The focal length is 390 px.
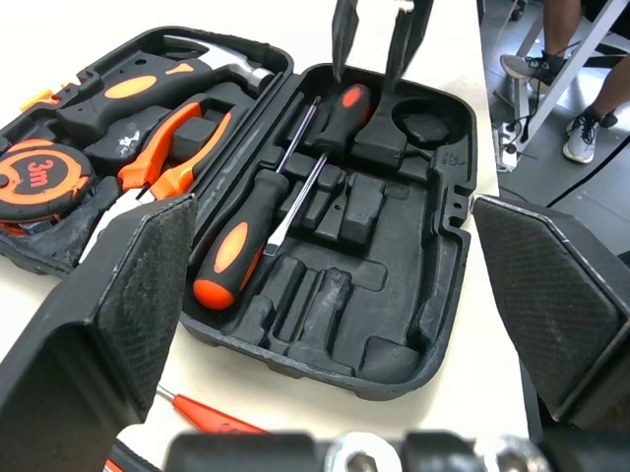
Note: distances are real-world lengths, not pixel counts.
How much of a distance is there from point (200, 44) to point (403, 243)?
0.783ft

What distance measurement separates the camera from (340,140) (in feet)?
0.86

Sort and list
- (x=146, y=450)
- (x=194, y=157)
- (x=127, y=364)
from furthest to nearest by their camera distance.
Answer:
1. (x=194, y=157)
2. (x=146, y=450)
3. (x=127, y=364)

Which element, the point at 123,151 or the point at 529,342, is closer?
the point at 529,342

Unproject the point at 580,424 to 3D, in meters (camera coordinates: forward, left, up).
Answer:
(0.065, -0.045, -0.032)

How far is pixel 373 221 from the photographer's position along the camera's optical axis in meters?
0.23

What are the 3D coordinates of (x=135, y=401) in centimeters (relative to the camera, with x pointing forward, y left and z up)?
(6.7, 3.1, -2.9)

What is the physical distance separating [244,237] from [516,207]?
154mm

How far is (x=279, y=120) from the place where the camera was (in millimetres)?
277

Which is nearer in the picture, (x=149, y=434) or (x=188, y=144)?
(x=149, y=434)

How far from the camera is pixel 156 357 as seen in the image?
7.2 centimetres

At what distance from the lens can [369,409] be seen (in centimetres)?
19.3

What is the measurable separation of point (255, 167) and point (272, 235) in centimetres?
5.2

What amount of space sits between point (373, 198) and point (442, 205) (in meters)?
0.04

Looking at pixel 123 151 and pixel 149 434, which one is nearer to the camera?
pixel 149 434

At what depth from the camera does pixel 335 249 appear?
9.26 inches

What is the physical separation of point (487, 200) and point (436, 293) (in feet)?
0.39

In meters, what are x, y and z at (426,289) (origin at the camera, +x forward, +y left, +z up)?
(0.212, -0.061, -0.030)

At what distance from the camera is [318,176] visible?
0.25 metres

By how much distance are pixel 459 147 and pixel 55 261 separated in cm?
26.8

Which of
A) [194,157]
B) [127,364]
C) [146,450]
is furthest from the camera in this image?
[194,157]

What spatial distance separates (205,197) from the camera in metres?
0.22

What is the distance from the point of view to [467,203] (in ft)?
0.81
